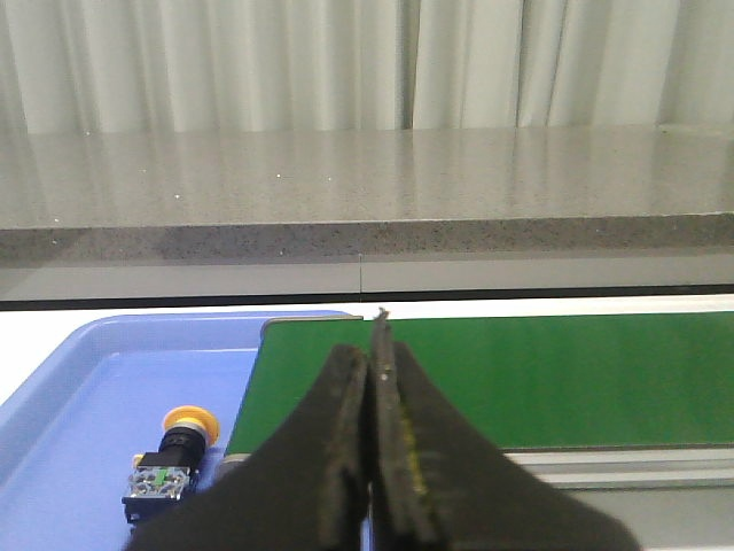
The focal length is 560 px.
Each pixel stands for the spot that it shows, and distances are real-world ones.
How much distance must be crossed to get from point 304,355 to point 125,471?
5.59 inches

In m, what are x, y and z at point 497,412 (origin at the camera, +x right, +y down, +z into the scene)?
(0.077, 0.097, 0.337)

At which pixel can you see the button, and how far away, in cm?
(173,457), 35.5 cm

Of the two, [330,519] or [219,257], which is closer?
[330,519]

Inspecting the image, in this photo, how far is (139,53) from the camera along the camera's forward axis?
1.13m

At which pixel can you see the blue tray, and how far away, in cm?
[70, 402], 45.9 cm

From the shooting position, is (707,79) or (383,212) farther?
(707,79)

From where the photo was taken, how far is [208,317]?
529mm

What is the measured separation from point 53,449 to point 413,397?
415mm

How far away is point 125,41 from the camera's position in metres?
1.12

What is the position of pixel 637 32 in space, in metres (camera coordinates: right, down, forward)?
(0.535, -0.431, 1.127)

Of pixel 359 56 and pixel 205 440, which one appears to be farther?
pixel 359 56

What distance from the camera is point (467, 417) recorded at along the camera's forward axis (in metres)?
0.34

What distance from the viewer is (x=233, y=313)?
0.54m

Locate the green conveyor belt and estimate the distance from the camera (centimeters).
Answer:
(516,374), 37.4 centimeters

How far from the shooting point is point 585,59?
1141mm

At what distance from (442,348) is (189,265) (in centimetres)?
33.1

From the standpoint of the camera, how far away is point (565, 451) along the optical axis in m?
0.30

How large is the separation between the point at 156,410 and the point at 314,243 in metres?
0.23

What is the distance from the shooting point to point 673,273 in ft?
2.05
